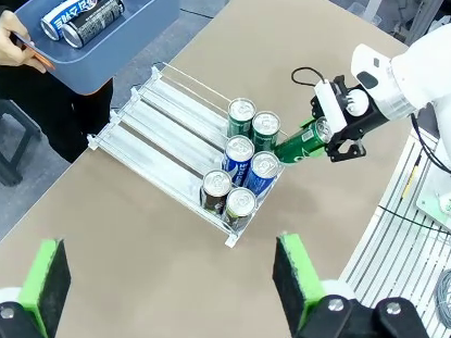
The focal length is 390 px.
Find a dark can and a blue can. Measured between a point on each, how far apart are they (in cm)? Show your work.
Dark can: pixel (87, 26), depth ≈ 67.4 cm
Blue can: pixel (239, 152), depth ≈ 68.1 cm
Gap in the image plane ≈ 35.1 cm
Depth gap = 68.1 - 67.4 = 0.7 cm
Total distance = √(gap in the image plane² + depth gap²) = √(35.1² + 0.7²) = 35.1 cm
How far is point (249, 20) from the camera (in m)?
1.024
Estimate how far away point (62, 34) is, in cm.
68.4
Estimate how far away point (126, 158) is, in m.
0.829
